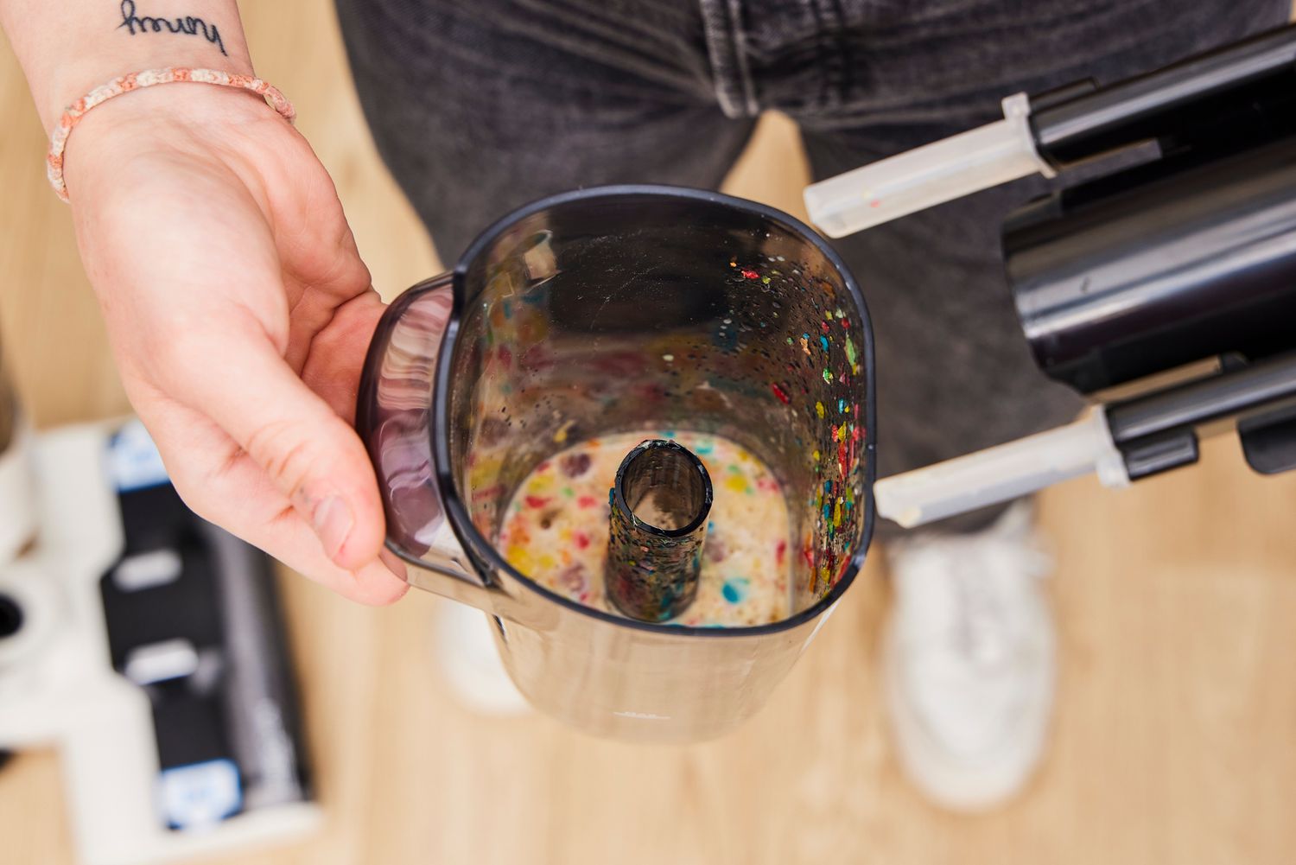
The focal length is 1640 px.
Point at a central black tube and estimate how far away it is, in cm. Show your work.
Pixel: (657, 531)
Edges: (647, 620), (668, 442)
Size in the image = √((668 − 647)² + (620 − 442)²) = 179 px
Physical size ≈ 5.3 cm
Distance from the camera = focal length × physical size ÷ size in the image = 1640 × 5.3 ÷ 179 = 48.6 cm
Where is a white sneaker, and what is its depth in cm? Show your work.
Pixel: (971, 660)
Edges: (966, 808), (974, 536)
Size in the image = √((974 − 966)² + (808 − 536)²) = 272 px
Physical size ≈ 15.3 cm
Distance from the camera = focal length × physical size ÷ size in the image = 1640 × 15.3 ÷ 272 = 92.2 cm
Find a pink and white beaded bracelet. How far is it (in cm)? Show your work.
Pixel: (149, 82)
Edges: (51, 136), (276, 87)
Size in the image = √((276 − 51)² + (136 − 87)²) = 230 px
Physical size ≈ 7.0 cm
Distance from the camera = focal length × physical size ÷ size in the image = 1640 × 7.0 ÷ 230 = 49.9 cm
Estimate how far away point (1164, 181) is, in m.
0.44
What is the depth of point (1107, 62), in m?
0.57
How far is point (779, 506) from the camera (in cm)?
52.5
